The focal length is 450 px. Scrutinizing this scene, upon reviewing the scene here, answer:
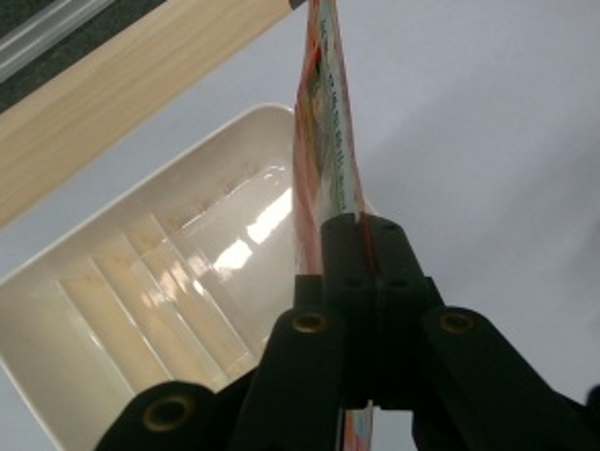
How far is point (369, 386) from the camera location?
0.271 feet

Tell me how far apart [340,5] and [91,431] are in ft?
1.284

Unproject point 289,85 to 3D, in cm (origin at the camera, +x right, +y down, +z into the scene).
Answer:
(-0.9, -12.3, 39.0)

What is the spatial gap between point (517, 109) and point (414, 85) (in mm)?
95

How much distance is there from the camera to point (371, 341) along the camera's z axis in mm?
82

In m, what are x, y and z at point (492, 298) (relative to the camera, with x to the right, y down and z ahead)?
(0.162, 0.061, 0.367)

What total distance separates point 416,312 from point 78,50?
4.156 ft

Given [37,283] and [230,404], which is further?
[37,283]

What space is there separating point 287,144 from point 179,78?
138 millimetres

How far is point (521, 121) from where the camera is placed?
39.0 centimetres

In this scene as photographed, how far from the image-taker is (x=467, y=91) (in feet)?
1.291

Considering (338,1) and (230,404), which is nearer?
(230,404)

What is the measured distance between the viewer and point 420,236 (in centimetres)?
37.3

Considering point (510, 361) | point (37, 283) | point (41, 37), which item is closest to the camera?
point (510, 361)

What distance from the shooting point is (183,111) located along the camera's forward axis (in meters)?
0.385

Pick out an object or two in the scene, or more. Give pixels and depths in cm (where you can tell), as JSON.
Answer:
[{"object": "packet", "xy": [324, 152]}, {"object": "ribbed tray", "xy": [138, 296], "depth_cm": 35.5}]

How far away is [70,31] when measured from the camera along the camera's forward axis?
1.112 meters

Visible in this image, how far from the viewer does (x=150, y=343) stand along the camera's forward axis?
13.80 inches
